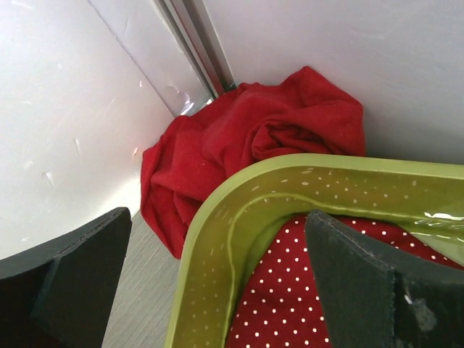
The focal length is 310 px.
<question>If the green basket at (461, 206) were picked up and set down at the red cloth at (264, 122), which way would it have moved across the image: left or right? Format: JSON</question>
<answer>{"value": "left"}</answer>
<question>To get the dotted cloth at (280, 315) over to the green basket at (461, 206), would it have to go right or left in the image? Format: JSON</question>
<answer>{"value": "right"}</answer>
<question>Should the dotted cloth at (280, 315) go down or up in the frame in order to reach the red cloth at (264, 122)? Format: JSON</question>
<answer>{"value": "up"}</answer>
